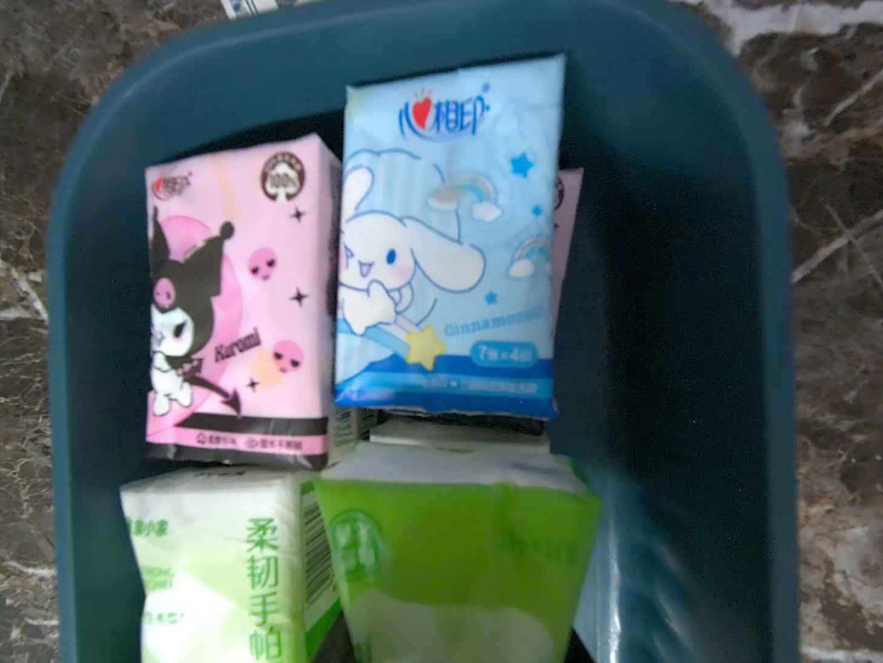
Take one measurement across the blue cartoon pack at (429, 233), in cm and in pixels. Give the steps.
Physical size ~ 4.8 cm
Edges: (341, 231), (552, 237)
Size in the image = sqrt((552 - 341)**2 + (237 - 231)**2) = 211 px
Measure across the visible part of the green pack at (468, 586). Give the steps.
Physical size ~ 4.4 cm
Edges: (338, 586), (581, 586)
Size in the image = 581 - 338 = 243 px
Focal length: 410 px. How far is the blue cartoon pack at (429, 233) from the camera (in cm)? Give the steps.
Depth = focal length * physical size / size in the image = 410 * 4.8 / 211 = 9.3 cm
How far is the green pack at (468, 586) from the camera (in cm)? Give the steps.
Depth = focal length * physical size / size in the image = 410 * 4.4 / 243 = 7.4 cm
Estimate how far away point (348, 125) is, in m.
0.100
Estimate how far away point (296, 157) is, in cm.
9.7
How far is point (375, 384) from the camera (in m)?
0.095
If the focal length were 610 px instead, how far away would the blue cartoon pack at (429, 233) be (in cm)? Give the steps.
Depth = focal length * physical size / size in the image = 610 * 4.8 / 211 = 13.9 cm
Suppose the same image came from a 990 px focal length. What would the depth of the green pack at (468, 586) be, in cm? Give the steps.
Depth = focal length * physical size / size in the image = 990 * 4.4 / 243 = 17.9 cm
